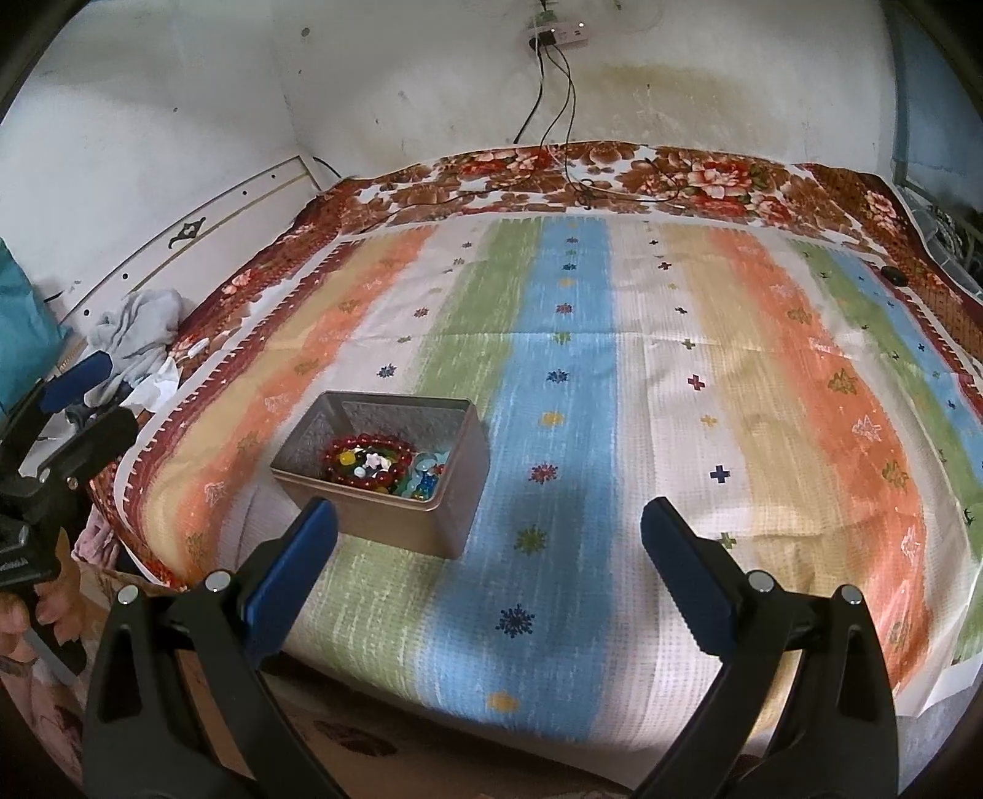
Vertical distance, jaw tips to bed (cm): 13.3
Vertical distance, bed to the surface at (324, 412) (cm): 4.8
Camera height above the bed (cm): 24.8
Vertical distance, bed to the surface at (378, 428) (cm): 2.3
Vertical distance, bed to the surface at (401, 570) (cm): 0.0
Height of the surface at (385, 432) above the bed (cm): 1.9
